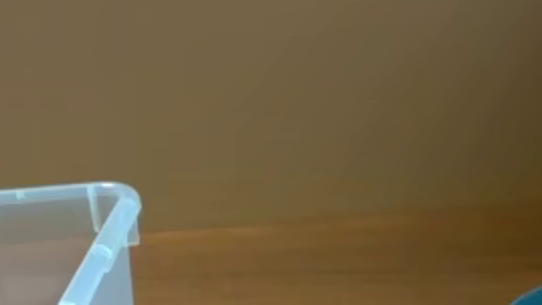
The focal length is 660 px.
Is the surface at (170, 69) nearer than 30 inches to the camera or not? True or false?

true

Is the surface at (439, 41) nearer than 50 inches to the camera or not? True or false?

true

Is the surface at (425, 271) nearer than 43 inches to the camera or not? True or false?

true

Is the surface at (9, 285) nearer than 7 inches to the camera or not? True or false?

false

